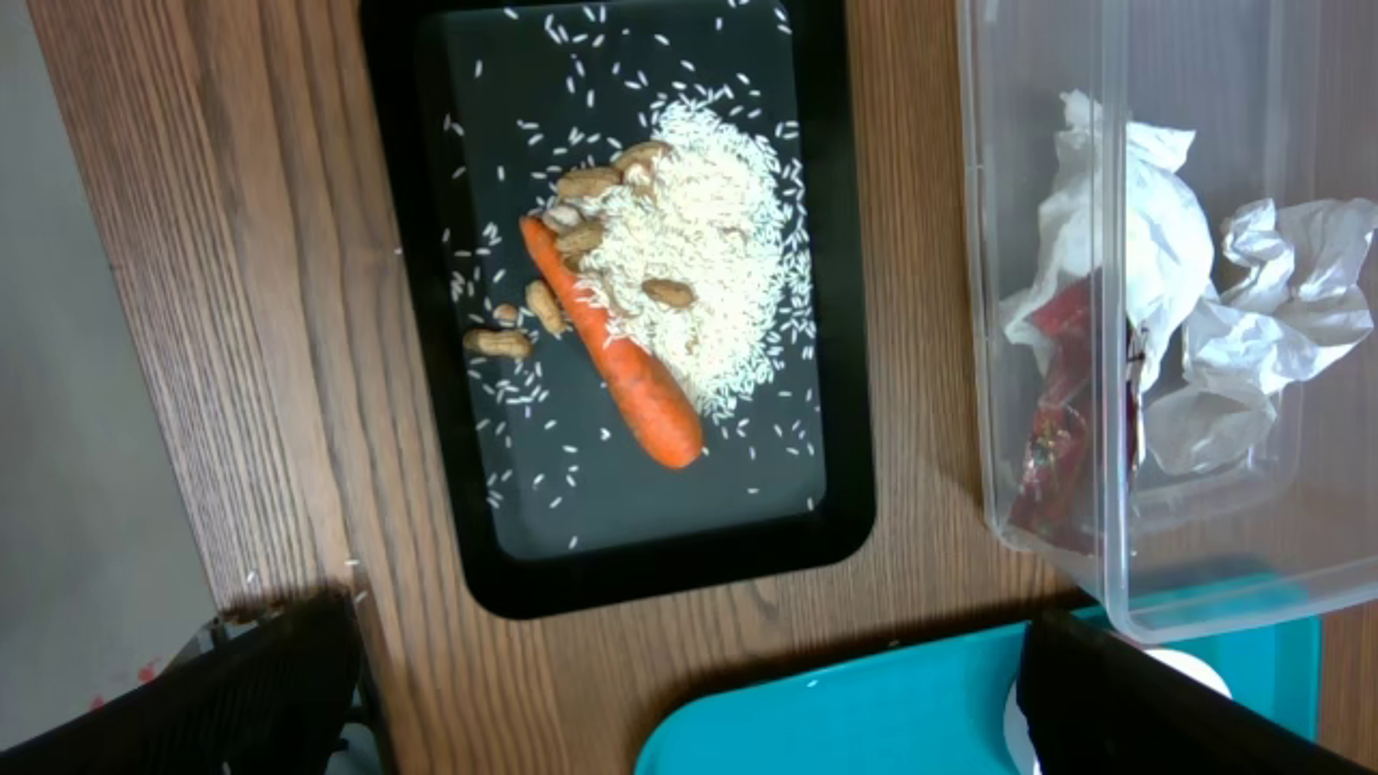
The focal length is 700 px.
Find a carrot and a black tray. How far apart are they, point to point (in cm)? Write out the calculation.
Carrot: at (657, 412), depth: about 31.2 cm
Black tray: at (763, 513), depth: about 35.5 cm
Offset across the image: about 7.4 cm
Depth offset = 35.5 - 31.2 = 4.3 cm
Total distance = sqrt(offset across the image^2 + depth offset^2) = sqrt(7.4^2 + 4.3^2) = 8.6 cm
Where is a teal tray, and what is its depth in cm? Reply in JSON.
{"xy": [896, 711], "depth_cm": 39.0}
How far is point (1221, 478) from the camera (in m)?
0.390
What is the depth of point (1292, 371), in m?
0.318
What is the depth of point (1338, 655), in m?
0.446
